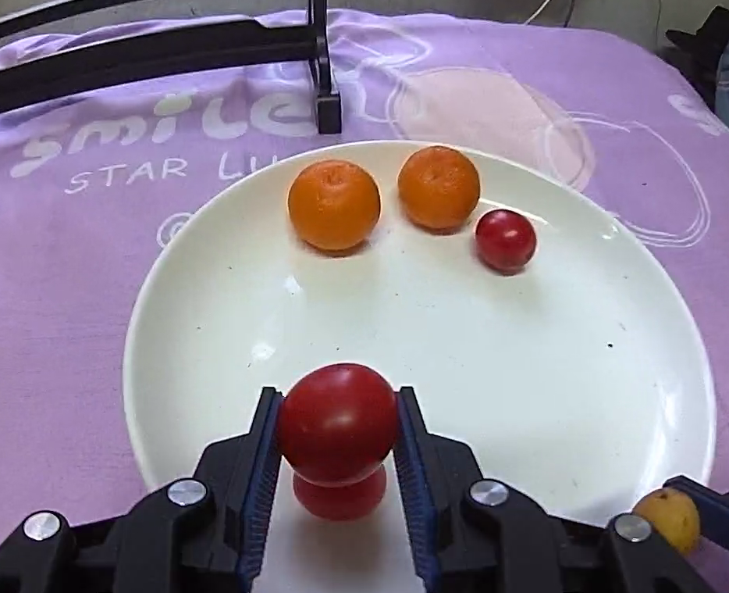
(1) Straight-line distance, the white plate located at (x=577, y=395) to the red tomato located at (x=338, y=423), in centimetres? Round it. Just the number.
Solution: 14
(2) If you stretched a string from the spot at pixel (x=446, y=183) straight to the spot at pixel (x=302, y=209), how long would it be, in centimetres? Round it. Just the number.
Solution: 8
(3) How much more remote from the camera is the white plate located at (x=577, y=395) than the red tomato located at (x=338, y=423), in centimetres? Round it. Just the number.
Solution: 10
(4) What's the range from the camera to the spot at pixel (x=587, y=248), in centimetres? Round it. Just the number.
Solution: 25
